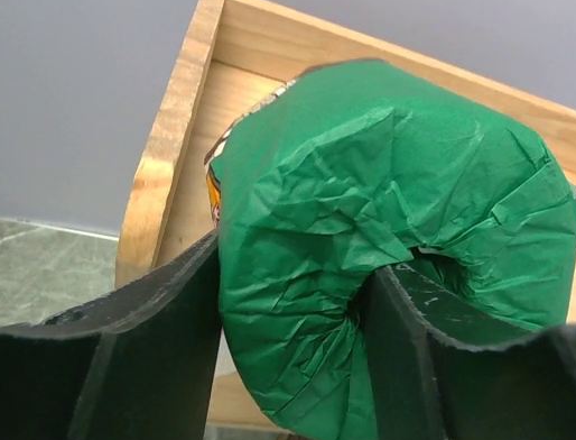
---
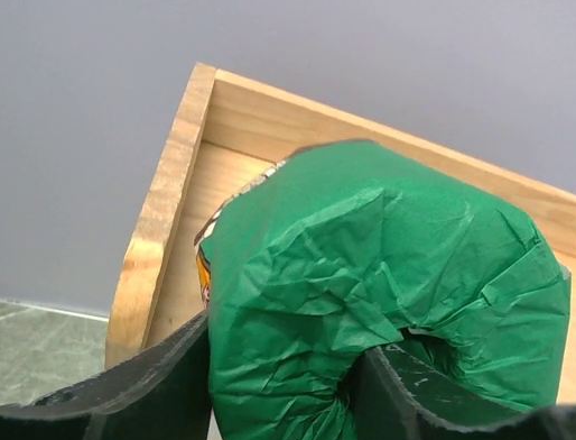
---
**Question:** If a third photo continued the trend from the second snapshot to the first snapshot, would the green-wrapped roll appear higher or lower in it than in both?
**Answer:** Higher

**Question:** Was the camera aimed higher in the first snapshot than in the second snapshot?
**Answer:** No

